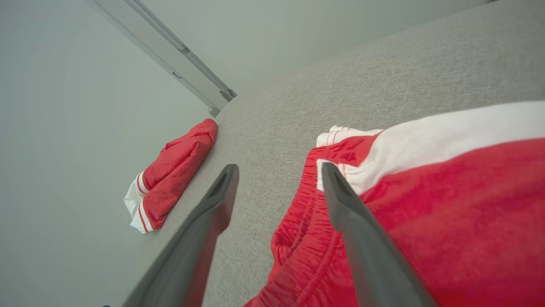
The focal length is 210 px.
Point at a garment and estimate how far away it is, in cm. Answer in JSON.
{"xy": [159, 183], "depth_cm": 36.1}
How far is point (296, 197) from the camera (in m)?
0.186
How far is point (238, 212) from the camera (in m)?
0.236
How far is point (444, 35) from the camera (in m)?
0.212
